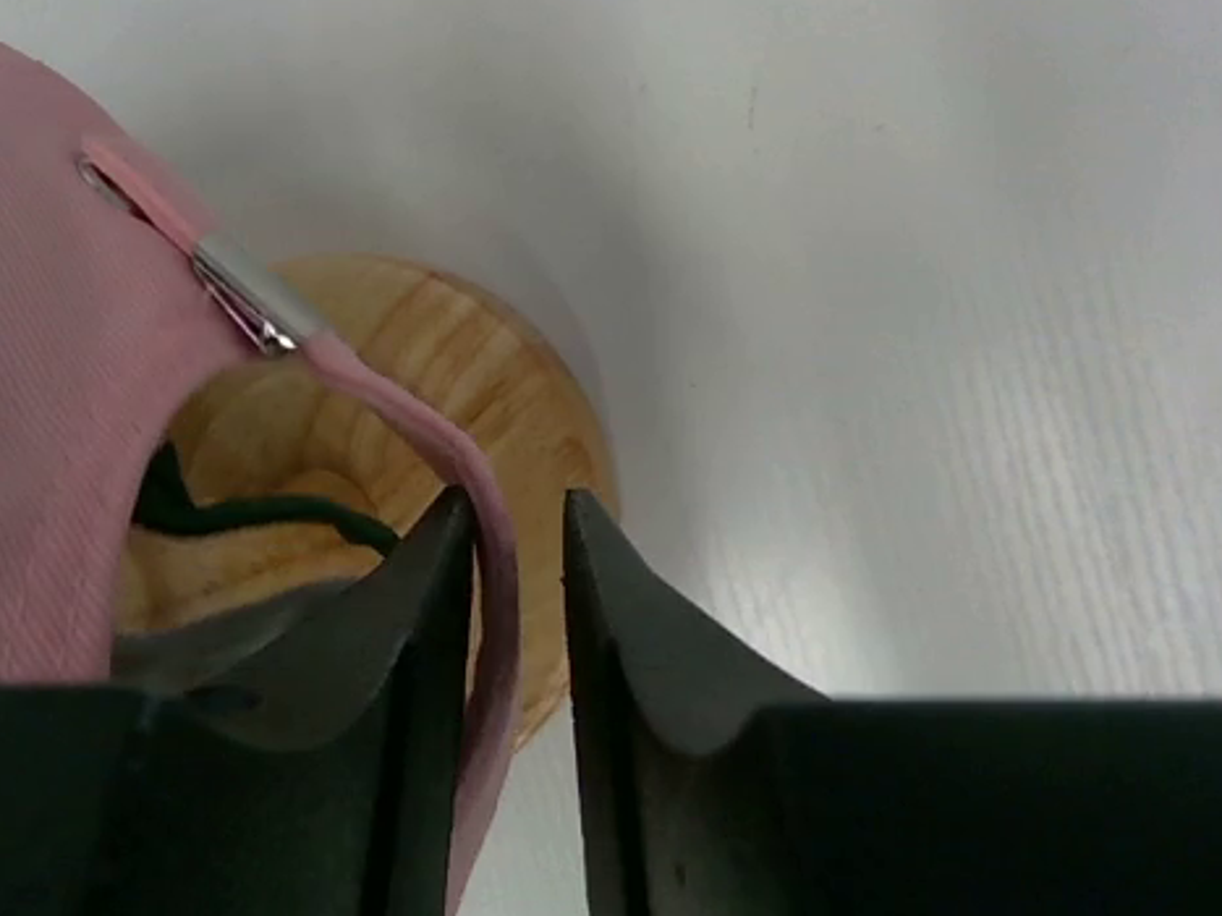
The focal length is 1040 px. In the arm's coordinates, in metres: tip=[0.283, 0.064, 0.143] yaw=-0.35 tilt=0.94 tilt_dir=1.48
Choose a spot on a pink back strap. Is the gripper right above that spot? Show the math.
Pink back strap: pixel (498, 566)
Going straight down, the gripper lands at: (689, 441)
Error right in the picture ≈ 0.003 m
Error up in the picture ≈ -0.008 m
Picture right, in the arm's axes = (cos(yaw), sin(yaw)) = (cos(-0.35), sin(-0.35)) = (0.939, -0.343)
Picture up, in the arm's axes = (-sin(yaw), cos(yaw)) = (0.343, 0.939)
Move = error right · picture right + error up · picture up = 0.003 · (0.939, -0.343) + (-0.008) · (0.343, 0.939) = (0.000, -0.009) m
Target = tip + move = (0.283, 0.064) + (0.000, -0.009) = (0.283, 0.055) m
Length of the move = √(0.000² + (-0.009)²) = 0.009 m
Lined up (within 0.02 m)? 0.009 < 0.02, so yes
